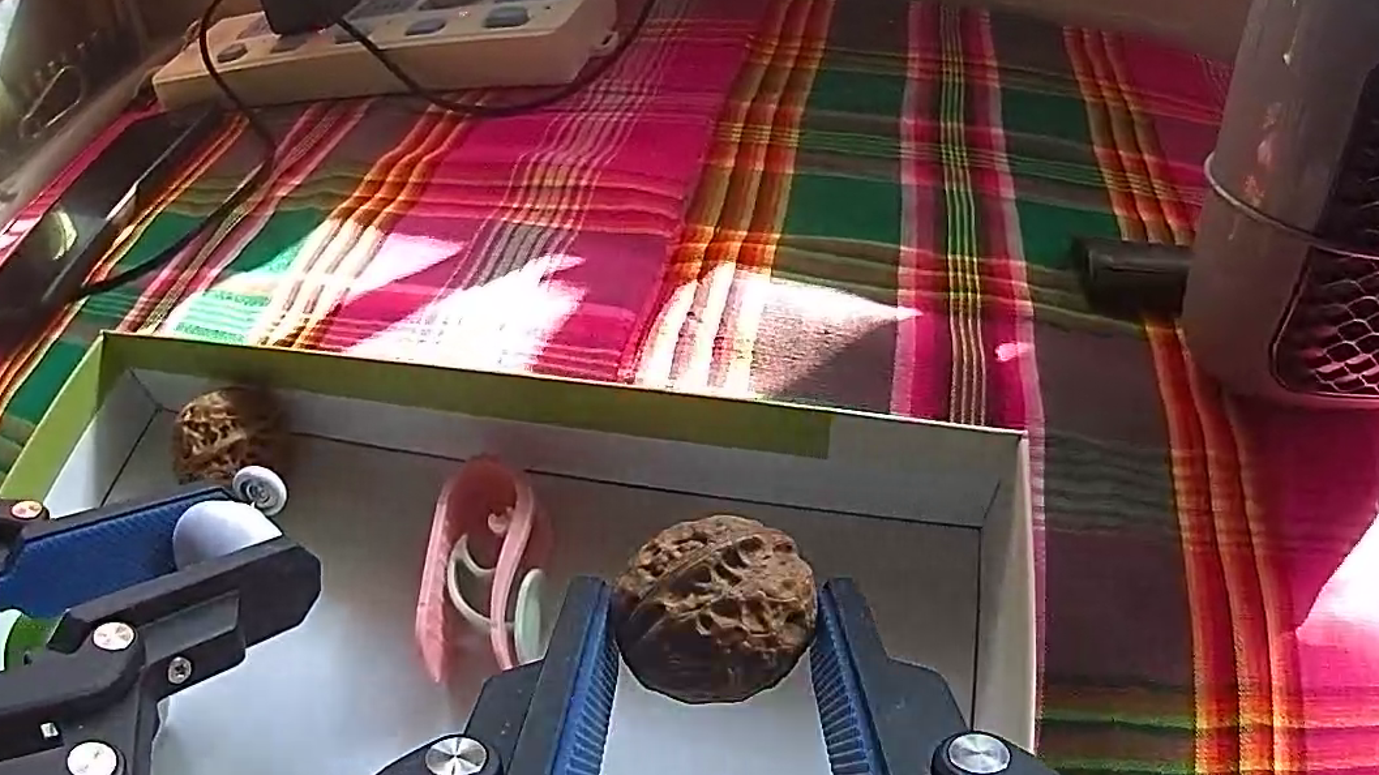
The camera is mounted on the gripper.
What's the range from the camera to the pink clip in cm? Tell me briefly.
Answer:
The camera is separated from the pink clip by 16.1 cm.
Planning a pinch grasp: is the wrinkled brown walnut near (x=714, y=600) narrower than the 1.8 cm finger gap?
Answer:
nope
From where this photo was taken, how far away is the plaid cloth in cm? Tell me briefly.
Answer:
The distance between the lens and the plaid cloth is 14.2 cm.
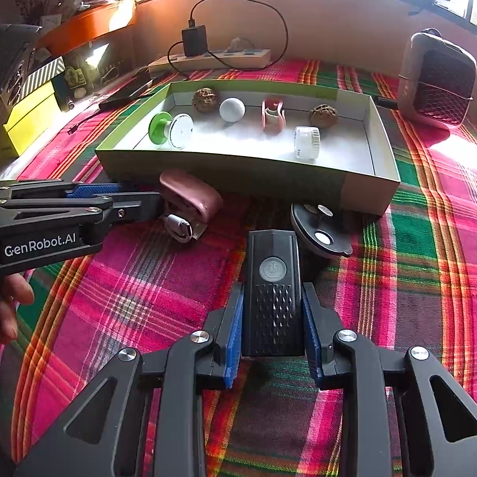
What's the range from the camera to the black remote in cm? Tell me briefly.
Answer:
The camera is separated from the black remote by 10.2 cm.
Planning a pinch grasp: is the black remote narrower than the 4.7 cm finger gap?
Answer:
yep
From where this photo was taken, how far away is the small heater near (x=439, y=73) in cm? Tell me briefly.
Answer:
The distance between the lens and the small heater near (x=439, y=73) is 20.0 cm.
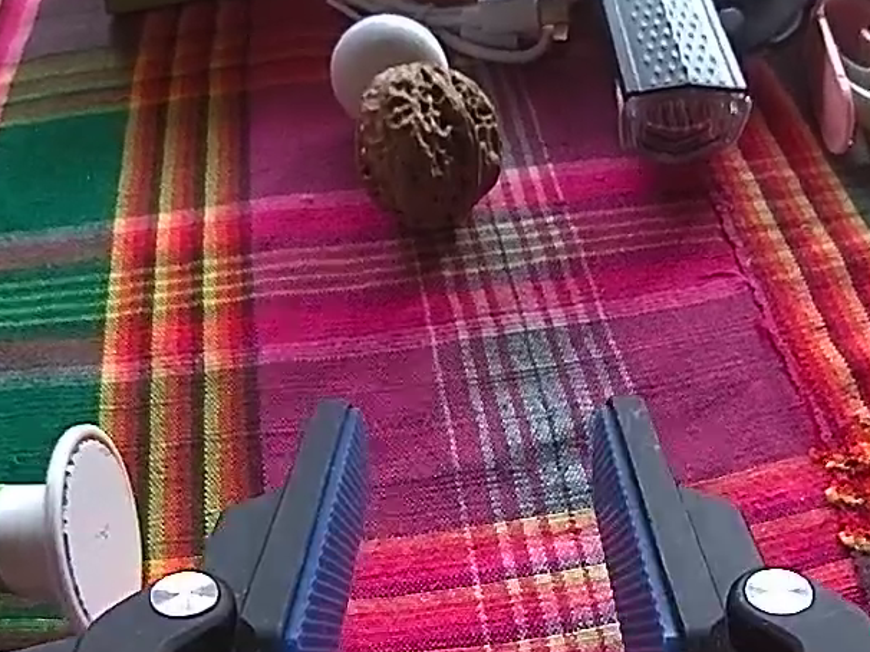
What's the range from the camera to the walnut near (x=425, y=121) in cm? Tell me briefly.
Answer:
The camera is separated from the walnut near (x=425, y=121) by 16.4 cm.
Planning a pinch grasp: is the walnut near (x=425, y=121) narrower than the 4.6 cm finger gap?
Answer:
yep
From where this photo was taken, how far away is the white ball near (x=378, y=43) in cm? Tell me briefly.
Answer:
The distance between the lens and the white ball near (x=378, y=43) is 18.5 cm.
